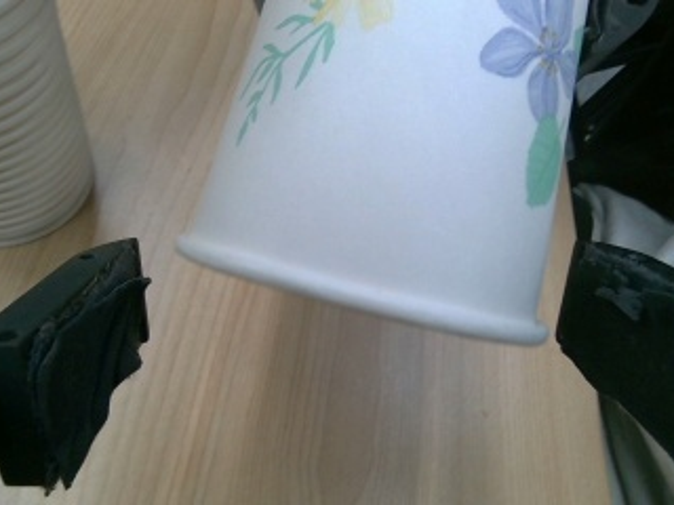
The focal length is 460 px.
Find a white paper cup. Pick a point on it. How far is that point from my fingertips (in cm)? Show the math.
Where the fingertips would meet: at (344, 283), depth: about 11.4 cm
White paper cup: at (378, 200), depth: about 6.1 cm
Forward = object depth - fingertip depth = 6.1 - 11.4 = -5.3 cm
Right of the fingertips: about 0.0 cm
Down from the fingertips: about -1.4 cm
Total distance = sqrt(forward^2 + right^2 + down^2) = sqrt((-5.3)^2 + 0.0^2 + (-1.4)^2) = 5.5 cm
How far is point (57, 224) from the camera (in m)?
0.190
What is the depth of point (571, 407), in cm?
21.8
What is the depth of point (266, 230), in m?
0.065
